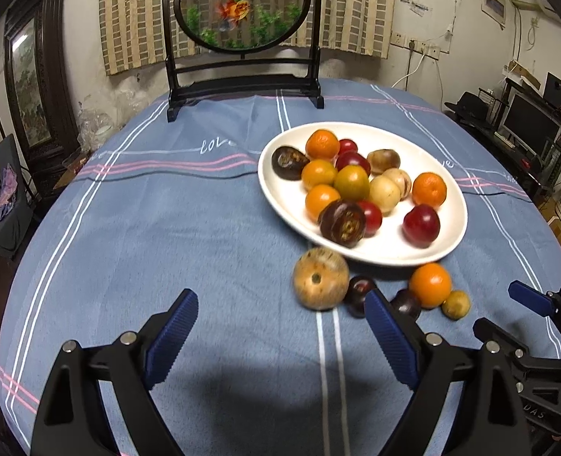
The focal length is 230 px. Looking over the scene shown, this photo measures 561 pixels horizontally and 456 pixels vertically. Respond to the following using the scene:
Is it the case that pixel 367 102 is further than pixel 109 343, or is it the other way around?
pixel 367 102

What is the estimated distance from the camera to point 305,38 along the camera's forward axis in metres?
0.798

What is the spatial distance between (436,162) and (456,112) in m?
1.150

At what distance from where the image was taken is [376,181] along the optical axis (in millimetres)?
224

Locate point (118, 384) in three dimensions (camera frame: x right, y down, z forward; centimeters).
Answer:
(-4.8, 4.6, 4.4)

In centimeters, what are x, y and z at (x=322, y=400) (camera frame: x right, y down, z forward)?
(2.9, 11.9, 12.7)

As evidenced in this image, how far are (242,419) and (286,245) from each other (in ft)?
0.499

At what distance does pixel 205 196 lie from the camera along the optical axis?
0.259 m

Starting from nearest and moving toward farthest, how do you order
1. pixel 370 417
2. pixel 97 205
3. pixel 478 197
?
1. pixel 370 417
2. pixel 97 205
3. pixel 478 197

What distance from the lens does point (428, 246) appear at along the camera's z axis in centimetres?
20.3

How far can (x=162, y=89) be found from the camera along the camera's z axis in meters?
0.978

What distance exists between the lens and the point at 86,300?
0.162 metres

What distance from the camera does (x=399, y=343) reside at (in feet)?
0.237

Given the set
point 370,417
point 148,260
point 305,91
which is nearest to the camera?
point 370,417

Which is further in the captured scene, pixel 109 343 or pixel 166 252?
pixel 166 252

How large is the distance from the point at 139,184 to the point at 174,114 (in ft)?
0.838

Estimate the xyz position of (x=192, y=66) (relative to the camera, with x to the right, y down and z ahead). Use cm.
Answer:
(-20.4, -37.3, 41.7)

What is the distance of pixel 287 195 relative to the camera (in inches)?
10.02

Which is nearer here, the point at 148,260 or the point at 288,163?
the point at 148,260

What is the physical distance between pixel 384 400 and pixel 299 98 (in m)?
0.602

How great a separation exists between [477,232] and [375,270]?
180 millimetres

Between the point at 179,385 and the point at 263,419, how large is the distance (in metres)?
0.064

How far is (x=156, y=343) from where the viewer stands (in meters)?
0.068
